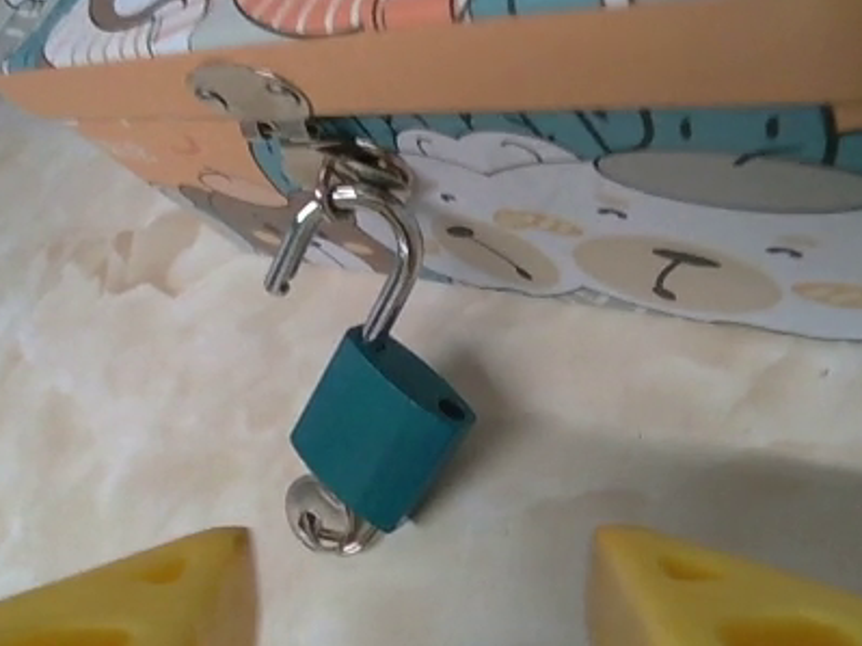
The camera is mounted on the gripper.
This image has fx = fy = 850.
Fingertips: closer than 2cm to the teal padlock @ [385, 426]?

No.

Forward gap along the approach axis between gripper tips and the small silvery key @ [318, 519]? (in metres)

About 0.047m, forward only.

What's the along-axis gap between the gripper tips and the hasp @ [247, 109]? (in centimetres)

4.7cm forward.

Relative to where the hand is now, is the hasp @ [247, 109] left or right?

I'd say left.

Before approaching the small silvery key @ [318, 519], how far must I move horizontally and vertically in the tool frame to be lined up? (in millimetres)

In the gripper's own frame, pointing the fingers straight at the small silvery key @ [318, 519] calls for a shift of 18mm to the left and 37mm down.

